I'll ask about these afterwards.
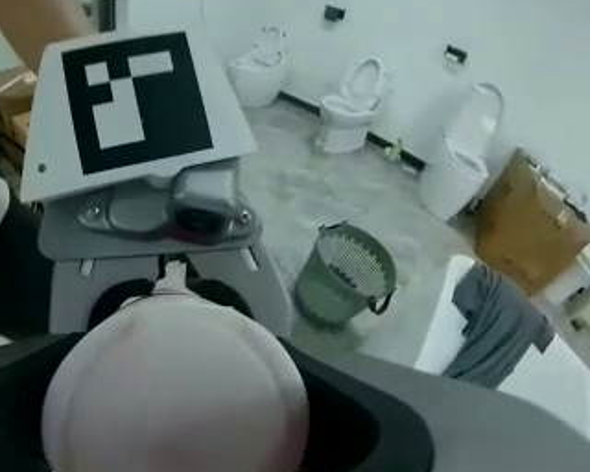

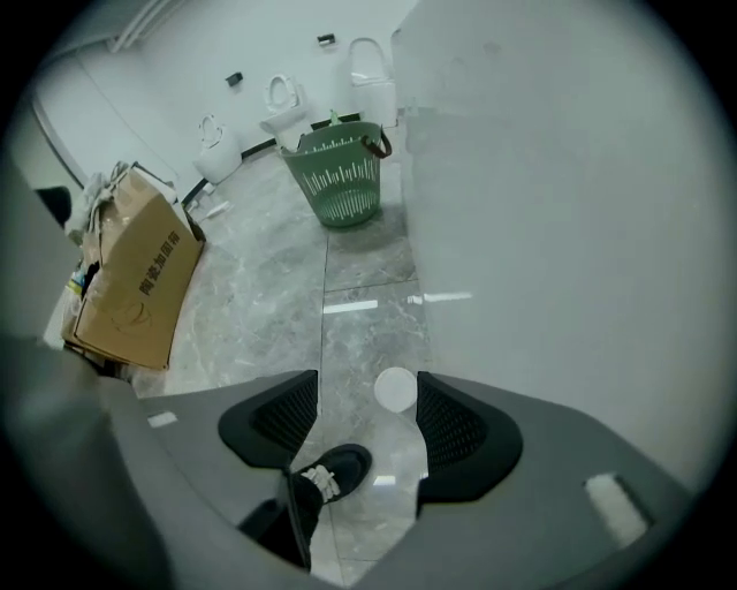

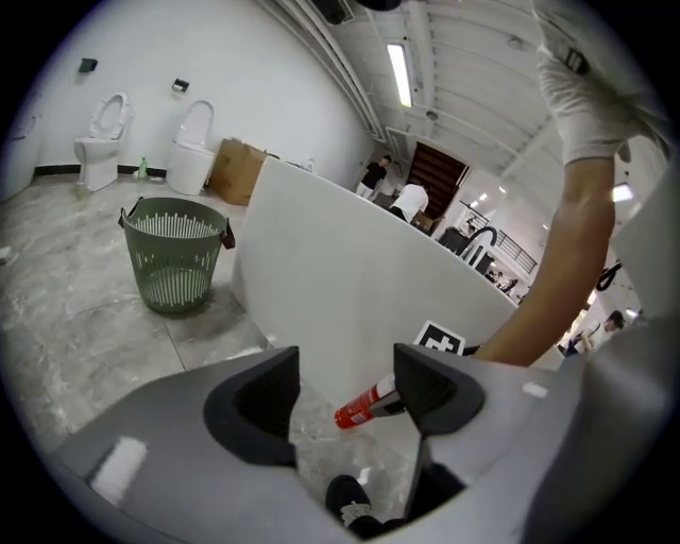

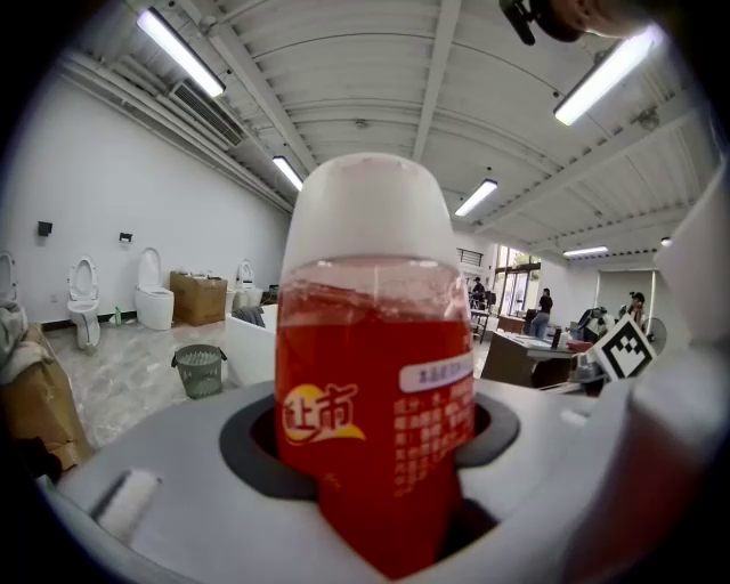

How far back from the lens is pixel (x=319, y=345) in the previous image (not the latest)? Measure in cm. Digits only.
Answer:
41.8
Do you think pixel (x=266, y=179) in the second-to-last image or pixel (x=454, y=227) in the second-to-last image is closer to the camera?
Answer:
pixel (x=266, y=179) in the second-to-last image
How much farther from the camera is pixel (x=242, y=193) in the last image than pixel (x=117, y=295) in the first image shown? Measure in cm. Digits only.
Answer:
270.2
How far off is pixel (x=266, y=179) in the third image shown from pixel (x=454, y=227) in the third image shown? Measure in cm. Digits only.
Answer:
369.3
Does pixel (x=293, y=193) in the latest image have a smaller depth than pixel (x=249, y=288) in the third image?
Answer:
no
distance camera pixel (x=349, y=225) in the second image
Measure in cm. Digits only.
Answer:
65.6
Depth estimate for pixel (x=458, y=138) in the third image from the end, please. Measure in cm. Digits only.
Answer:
12.8
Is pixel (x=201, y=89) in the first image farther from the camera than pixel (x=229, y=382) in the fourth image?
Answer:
no
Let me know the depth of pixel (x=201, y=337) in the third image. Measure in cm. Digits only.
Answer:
39.6
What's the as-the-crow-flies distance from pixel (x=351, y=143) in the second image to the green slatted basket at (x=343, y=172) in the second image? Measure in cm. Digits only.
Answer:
8.8
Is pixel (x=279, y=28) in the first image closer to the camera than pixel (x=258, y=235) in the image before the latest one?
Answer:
no
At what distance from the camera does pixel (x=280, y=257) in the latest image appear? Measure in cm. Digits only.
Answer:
468.9
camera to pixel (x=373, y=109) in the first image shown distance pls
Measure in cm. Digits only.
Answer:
230.1
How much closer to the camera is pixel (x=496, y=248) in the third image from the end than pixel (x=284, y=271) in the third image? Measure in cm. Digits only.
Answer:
32.0
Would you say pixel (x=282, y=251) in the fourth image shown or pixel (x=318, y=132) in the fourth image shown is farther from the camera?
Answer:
pixel (x=282, y=251) in the fourth image shown
